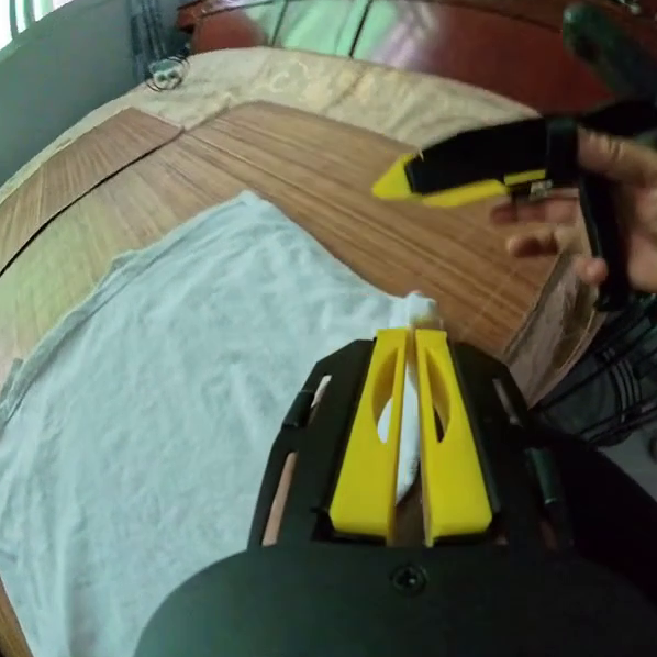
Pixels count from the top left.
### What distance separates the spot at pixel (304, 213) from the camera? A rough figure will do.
About 0.55 m.

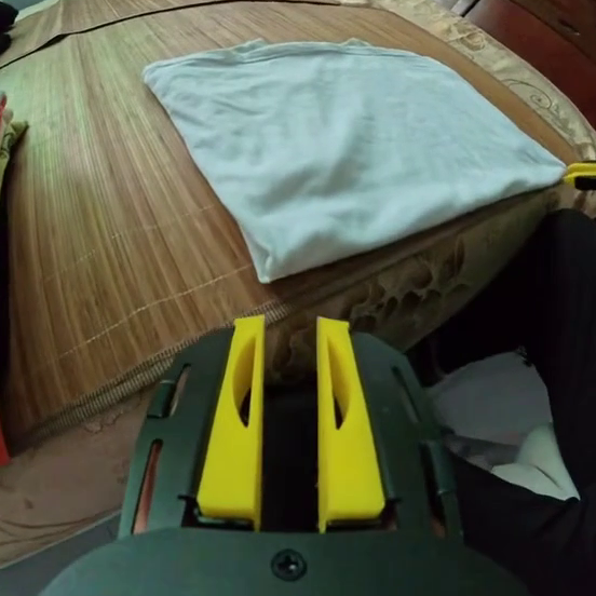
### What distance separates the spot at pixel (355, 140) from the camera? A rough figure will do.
About 0.41 m.

